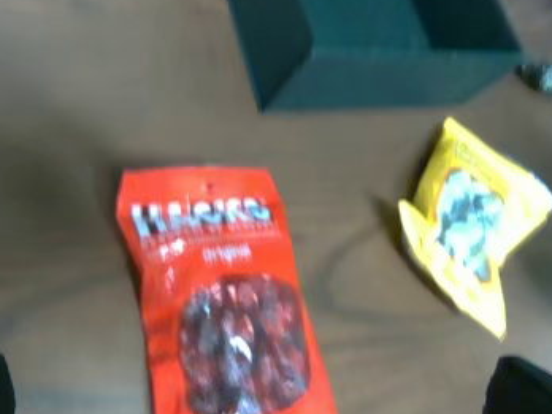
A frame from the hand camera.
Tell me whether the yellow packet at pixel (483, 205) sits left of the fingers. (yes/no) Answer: no
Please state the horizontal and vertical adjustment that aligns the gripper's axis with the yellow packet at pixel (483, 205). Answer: right: 17.4 cm, down: 9.8 cm
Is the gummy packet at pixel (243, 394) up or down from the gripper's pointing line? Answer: down
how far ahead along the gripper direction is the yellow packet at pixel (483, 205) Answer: 26.5 cm
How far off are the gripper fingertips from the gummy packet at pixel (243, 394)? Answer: 18.6 cm
